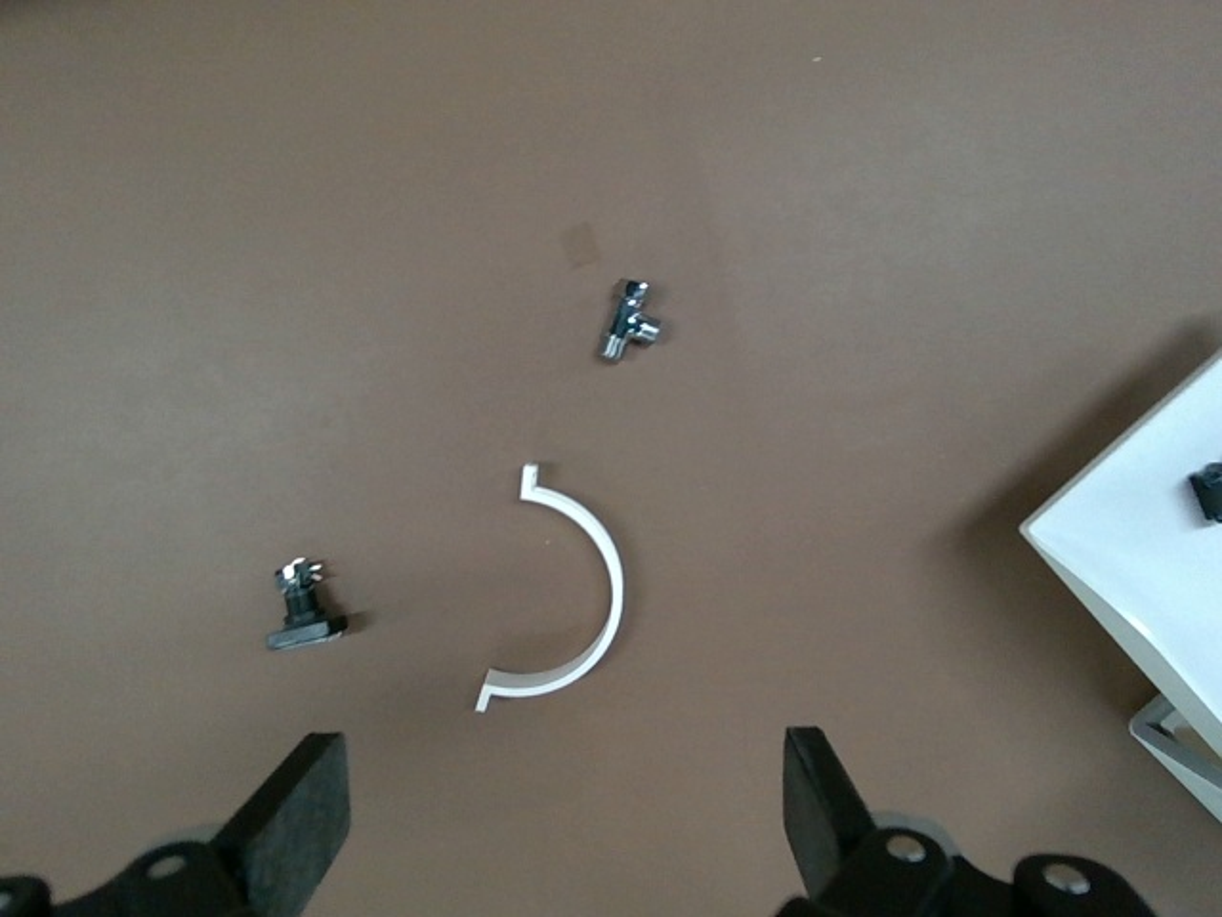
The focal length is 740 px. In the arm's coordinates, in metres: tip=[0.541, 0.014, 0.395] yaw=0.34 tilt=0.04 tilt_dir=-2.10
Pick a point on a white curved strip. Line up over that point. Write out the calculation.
White curved strip: pixel (503, 682)
Going straight down, the gripper lands at: (619, 489)
Gap right in the image ≈ -0.090 m
Gap up in the image ≈ -0.144 m
Image right, in the arm's axes = (cos(yaw), sin(yaw)) = (cos(0.34), sin(0.34)) = (0.943, 0.333)
Image up, in the arm's axes = (-sin(yaw), cos(yaw)) = (-0.333, 0.943)
Move = gap right × image right + gap up × image up = -0.090 × (0.943, 0.333) + (-0.144) × (-0.333, 0.943) = (-0.037, -0.166) m
New position = tip + move = (0.541, 0.014) + (-0.037, -0.166) = (0.504, -0.152) m
Distance to move = √((-0.037)² + (-0.166)²) = 0.170 m
Already lined up (within 0.02 m)? 0.170 ≥ 0.02, so no
